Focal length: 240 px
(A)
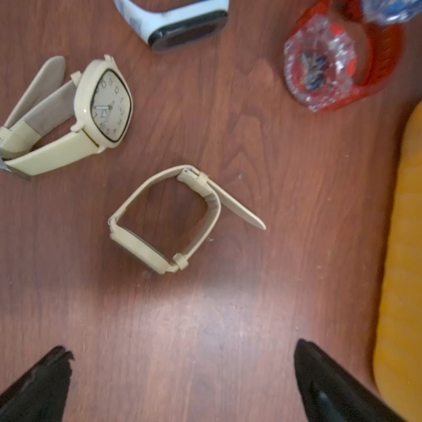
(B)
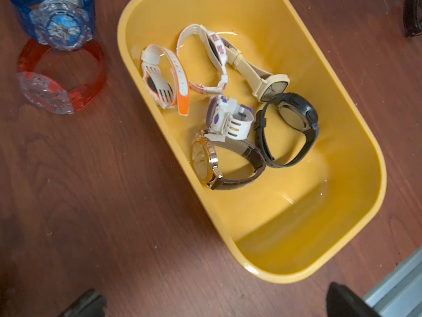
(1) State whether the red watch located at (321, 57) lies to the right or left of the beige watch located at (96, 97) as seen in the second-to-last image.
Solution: right
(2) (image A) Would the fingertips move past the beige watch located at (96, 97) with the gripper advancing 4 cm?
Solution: no
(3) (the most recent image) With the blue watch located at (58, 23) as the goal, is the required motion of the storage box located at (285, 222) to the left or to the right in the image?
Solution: left
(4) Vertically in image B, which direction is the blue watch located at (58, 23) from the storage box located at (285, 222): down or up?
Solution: up
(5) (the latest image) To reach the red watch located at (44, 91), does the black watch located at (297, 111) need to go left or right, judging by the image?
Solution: left
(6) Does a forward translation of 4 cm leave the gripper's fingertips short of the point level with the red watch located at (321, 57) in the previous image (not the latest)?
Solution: yes
